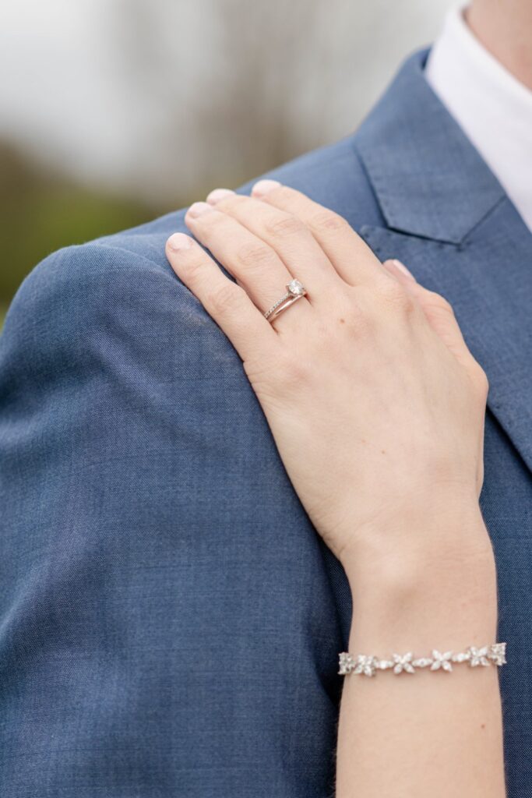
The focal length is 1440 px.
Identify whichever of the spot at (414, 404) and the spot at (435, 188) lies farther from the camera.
spot at (435, 188)
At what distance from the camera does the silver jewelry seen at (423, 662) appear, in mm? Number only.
538
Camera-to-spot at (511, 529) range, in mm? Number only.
580
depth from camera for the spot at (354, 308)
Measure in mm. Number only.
579
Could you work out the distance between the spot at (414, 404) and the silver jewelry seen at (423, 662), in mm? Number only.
101
